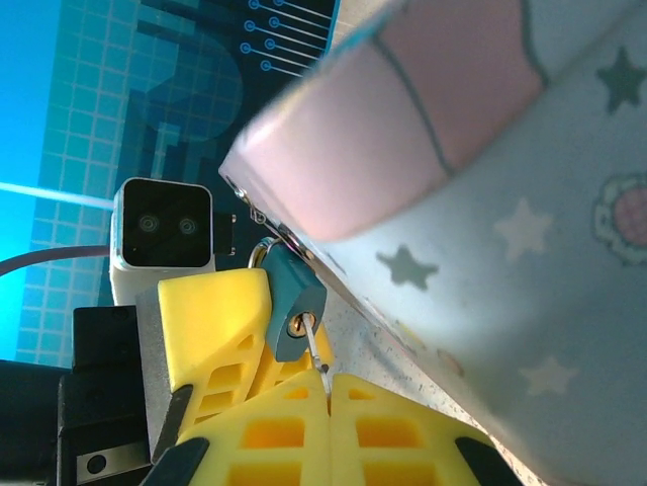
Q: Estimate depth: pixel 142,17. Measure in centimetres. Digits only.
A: 62.9
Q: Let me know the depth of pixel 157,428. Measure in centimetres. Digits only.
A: 11.8
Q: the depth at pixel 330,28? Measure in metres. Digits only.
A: 0.708
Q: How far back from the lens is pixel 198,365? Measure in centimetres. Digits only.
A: 10.7
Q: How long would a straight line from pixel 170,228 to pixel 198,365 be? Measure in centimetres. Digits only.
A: 10.0
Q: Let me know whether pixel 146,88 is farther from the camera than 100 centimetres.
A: No
